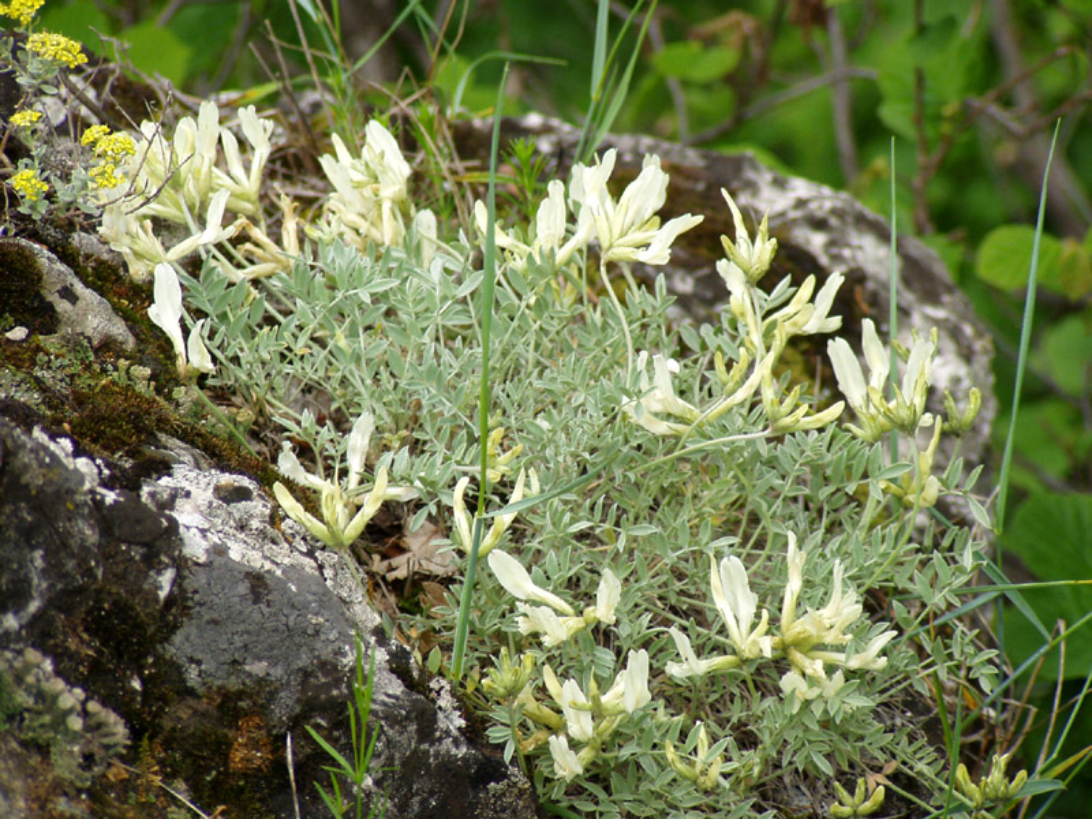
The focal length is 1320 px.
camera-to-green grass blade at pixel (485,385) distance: 31.2 centimetres.
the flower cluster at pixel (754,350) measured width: 5.4 centimetres.
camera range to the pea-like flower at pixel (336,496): 31.6 centimetres.
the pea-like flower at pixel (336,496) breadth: 2.8 centimetres.
